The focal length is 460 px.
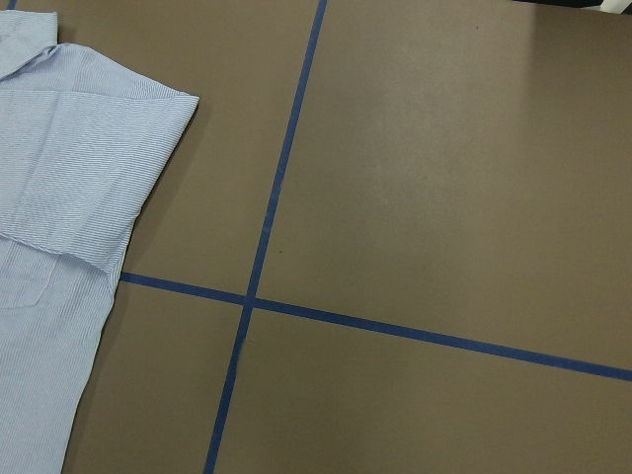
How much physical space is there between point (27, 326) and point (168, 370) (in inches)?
6.29

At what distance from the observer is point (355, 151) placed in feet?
1.656

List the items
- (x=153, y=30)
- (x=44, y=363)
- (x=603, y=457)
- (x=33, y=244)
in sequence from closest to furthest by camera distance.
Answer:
(x=603, y=457) < (x=44, y=363) < (x=33, y=244) < (x=153, y=30)

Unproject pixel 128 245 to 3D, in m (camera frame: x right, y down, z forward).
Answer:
(-0.205, 0.011, 0.498)

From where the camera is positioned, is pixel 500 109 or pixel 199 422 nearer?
pixel 199 422

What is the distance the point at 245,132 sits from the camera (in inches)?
20.47

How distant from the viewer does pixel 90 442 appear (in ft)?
1.476

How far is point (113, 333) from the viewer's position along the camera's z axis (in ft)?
1.557

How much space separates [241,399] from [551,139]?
0.423m

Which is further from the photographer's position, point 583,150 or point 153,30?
point 153,30

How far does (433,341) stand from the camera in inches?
17.71

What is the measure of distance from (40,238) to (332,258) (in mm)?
322

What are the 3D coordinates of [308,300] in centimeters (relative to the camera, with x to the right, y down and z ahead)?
(-0.9, 6.7, 46.8)

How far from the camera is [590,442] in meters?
0.418

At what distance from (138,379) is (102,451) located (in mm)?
75

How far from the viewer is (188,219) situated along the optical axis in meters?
0.500

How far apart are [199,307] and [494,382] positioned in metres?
0.301

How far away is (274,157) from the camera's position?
0.510m

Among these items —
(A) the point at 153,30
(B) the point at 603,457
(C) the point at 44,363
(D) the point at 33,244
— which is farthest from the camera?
(A) the point at 153,30

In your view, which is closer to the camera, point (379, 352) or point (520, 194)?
point (379, 352)

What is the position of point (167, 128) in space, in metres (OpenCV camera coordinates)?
(-0.169, -0.120, 0.514)

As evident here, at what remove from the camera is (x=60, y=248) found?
1.587 feet

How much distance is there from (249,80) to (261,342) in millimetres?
300
